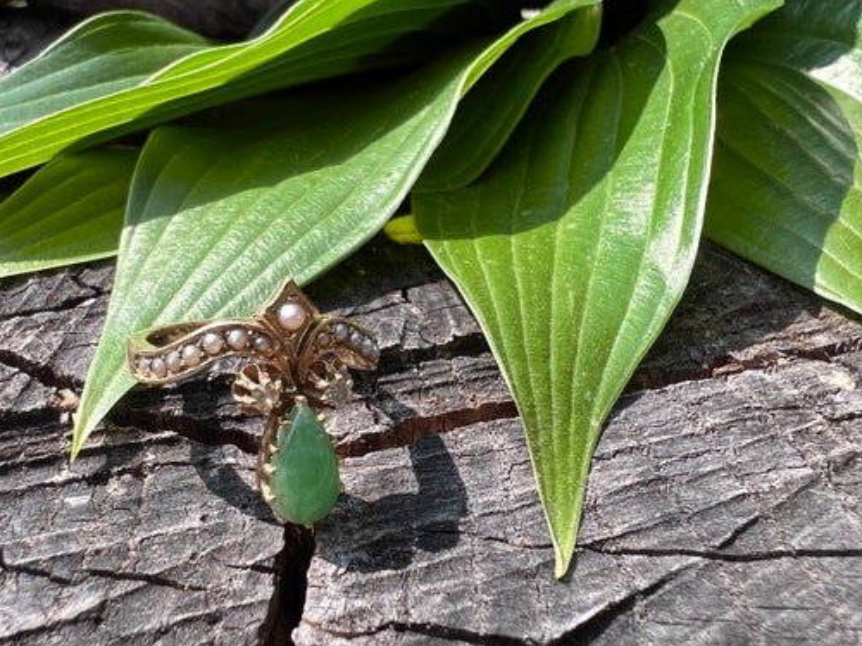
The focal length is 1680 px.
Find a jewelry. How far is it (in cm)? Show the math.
Pixel: (273, 386)
Edges: (216, 321), (340, 488)
Size in pixels = √((340 - 216)² + (488 - 321)²) = 208 px
True size ≈ 1.8 cm
Depth = focal length · true size / size in pixels = 1680 · 1.8 / 208 = 14.5 cm
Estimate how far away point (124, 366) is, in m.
0.144
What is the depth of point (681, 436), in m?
0.143
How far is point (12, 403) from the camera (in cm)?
14.9
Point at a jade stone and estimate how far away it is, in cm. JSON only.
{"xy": [304, 469], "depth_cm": 13.3}
